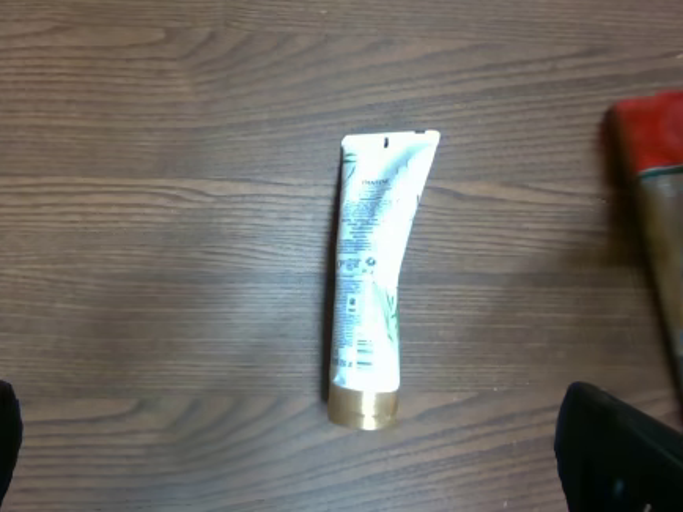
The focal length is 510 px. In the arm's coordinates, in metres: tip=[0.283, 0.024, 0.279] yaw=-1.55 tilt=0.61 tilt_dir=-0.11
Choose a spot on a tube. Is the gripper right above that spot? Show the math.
Tube: pixel (387, 158)
Where the gripper would land: (242, 334)
Gap right in the image ≈ 0.103 m
Gap up in the image ≈ 0.127 m
Image right, in the arm's axes = (cos(yaw), sin(yaw)) = (cos(-1.55), sin(-1.55)) = (0.021, -1.000)
Image up, in the arm's axes = (-sin(yaw), cos(yaw)) = (1.000, 0.021)
Move = gap right × image right + gap up × image up = 0.103 × (0.021, -1.000) + 0.127 × (1.000, 0.021) = (0.129, -0.100) m
Target = tip + move = (0.283, 0.024) + (0.129, -0.100) = (0.412, -0.076) m
Length of the move = √(0.129² + (-0.100)²) = 0.163 m
Lined up (within 0.02 m)? 0.163 ≥ 0.02, so no
